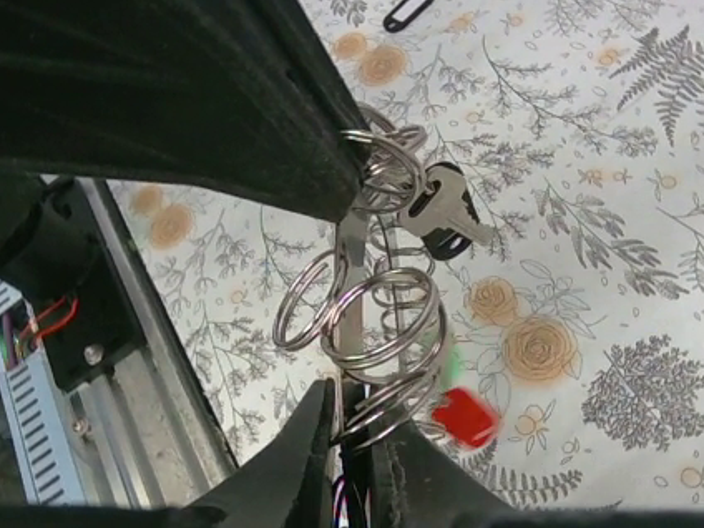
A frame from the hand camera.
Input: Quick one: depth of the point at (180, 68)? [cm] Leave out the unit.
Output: 9.8
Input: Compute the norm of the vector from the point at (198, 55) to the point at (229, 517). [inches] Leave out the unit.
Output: 2.5
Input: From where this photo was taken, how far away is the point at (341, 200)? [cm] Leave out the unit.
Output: 12.0
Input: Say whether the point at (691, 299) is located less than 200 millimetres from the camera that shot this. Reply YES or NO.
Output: NO
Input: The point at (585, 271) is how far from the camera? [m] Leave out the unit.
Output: 0.368
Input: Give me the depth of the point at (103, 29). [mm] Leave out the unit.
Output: 94
